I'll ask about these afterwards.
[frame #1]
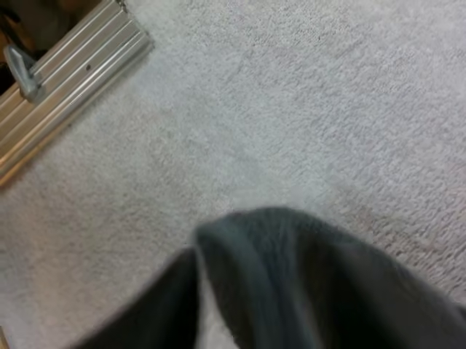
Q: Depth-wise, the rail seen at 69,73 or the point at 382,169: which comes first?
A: point at 382,169
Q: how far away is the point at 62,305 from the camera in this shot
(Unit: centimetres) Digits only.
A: 35.3
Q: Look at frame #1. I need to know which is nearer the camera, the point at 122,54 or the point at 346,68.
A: point at 346,68
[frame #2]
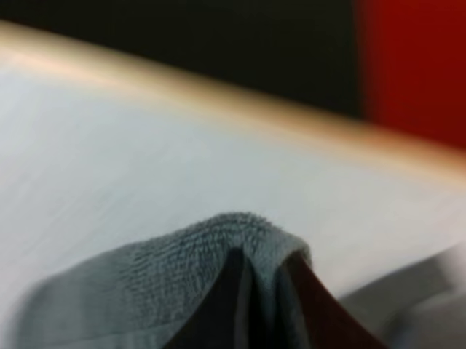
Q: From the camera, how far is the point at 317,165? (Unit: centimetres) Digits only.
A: 54.1
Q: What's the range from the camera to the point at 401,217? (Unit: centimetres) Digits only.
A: 50.7
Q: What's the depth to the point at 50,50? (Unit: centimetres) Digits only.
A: 63.9
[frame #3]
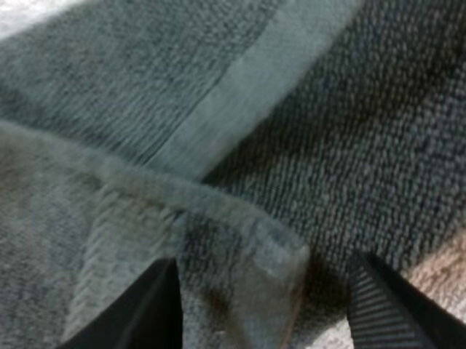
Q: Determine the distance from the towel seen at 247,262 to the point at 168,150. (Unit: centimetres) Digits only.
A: 4.2
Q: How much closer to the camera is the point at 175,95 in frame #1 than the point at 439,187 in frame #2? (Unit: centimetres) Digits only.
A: 15.9
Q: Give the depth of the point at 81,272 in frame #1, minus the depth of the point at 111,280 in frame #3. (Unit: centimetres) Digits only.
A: 20.8
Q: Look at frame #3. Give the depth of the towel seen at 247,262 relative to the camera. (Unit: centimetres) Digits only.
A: 13.1
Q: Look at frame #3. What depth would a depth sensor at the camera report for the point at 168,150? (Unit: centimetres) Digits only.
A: 13.6
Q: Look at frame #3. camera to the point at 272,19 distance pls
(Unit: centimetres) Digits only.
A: 11.9
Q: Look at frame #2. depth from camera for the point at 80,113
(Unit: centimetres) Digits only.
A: 57.2
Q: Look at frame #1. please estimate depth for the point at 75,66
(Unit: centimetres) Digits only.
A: 37.8
